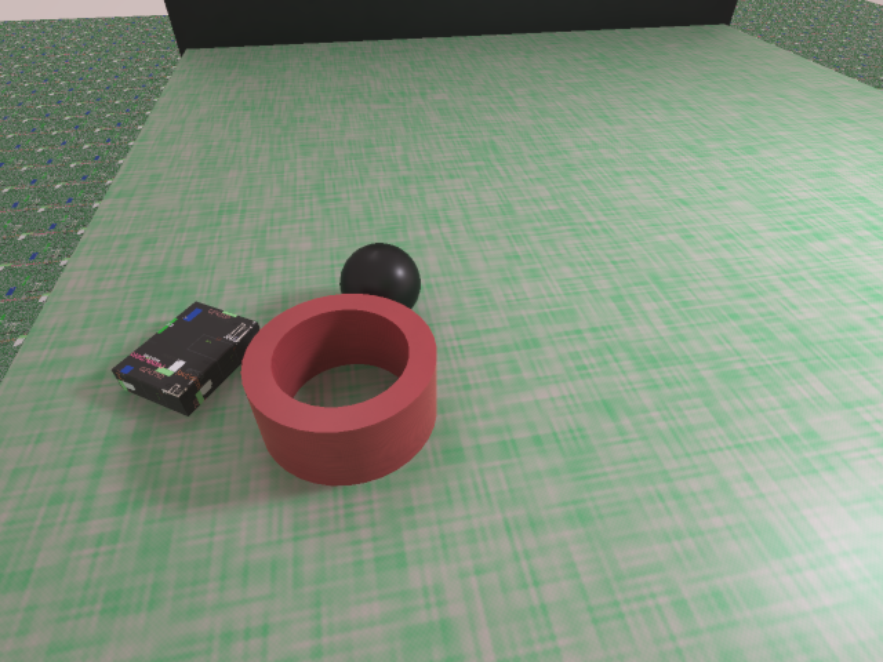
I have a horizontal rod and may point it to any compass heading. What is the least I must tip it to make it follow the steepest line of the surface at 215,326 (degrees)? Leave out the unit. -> 0
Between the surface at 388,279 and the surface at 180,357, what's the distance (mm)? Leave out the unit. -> 139
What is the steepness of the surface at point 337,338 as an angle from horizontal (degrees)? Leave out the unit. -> 90
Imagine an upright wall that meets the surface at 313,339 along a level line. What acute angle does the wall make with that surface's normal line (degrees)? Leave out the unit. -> 90
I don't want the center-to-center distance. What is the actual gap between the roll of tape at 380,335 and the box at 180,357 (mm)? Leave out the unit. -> 32
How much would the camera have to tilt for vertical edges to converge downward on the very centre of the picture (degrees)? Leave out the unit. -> 47
